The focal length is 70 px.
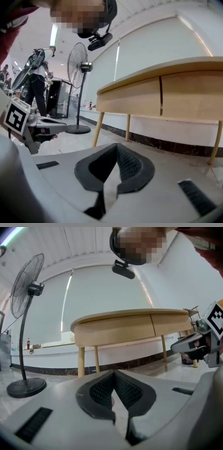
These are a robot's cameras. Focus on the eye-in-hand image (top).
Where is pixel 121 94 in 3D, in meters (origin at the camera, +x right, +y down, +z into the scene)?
(0.041, -0.071, 0.267)

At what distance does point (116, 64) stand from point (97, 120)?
1.395m

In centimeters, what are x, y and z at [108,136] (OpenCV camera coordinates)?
(-5.2, 33.7, 83.6)

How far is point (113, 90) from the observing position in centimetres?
31.2

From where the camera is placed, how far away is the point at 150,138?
0.578m

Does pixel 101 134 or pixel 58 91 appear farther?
pixel 58 91

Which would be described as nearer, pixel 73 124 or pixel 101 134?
pixel 101 134

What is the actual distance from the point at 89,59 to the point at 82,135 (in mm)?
3444

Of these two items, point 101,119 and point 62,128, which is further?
point 101,119

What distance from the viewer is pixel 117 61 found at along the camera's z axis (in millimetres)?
1361

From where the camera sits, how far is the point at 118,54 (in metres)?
1.358

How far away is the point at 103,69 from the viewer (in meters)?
1.791

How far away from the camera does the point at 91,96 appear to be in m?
2.164

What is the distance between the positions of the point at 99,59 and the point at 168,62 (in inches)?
113.86

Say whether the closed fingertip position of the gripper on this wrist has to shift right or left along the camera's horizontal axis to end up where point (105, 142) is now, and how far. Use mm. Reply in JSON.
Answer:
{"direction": "left", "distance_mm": 64}

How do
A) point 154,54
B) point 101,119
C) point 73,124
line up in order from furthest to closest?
point 73,124 → point 154,54 → point 101,119

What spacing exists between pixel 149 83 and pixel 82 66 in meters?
1.156

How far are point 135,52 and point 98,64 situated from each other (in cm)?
156.2

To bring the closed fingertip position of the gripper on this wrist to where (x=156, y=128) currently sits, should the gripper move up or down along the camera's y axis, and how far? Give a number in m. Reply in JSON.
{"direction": "down", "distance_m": 0.115}

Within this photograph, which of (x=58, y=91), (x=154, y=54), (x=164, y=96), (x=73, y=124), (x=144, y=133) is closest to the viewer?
(x=164, y=96)

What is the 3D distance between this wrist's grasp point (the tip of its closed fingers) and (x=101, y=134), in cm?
87.5

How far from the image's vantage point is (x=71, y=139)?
0.617 meters

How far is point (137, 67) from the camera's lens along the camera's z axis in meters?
0.959

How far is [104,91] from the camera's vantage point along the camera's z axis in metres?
0.365

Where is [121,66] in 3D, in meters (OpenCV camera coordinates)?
(0.201, -0.978, 1.252)

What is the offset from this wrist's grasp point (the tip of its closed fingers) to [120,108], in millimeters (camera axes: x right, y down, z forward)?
(35, -67, 159)

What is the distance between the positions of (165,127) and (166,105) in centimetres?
52.3
